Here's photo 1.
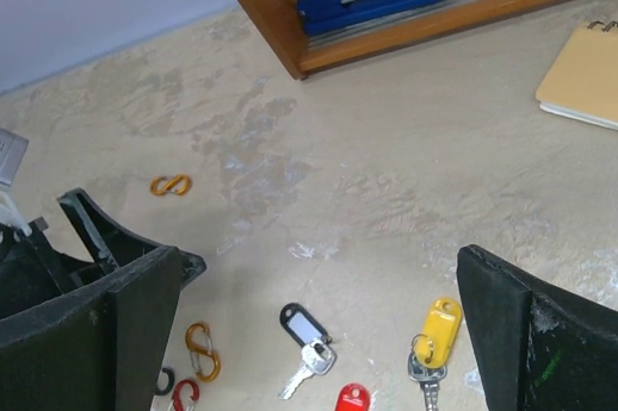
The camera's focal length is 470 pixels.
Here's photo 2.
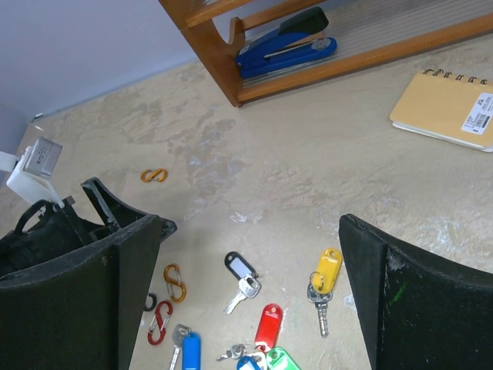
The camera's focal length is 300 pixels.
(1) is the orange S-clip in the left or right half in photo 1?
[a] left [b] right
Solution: [a]
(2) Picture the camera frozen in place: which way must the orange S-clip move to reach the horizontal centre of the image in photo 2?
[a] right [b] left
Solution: [a]
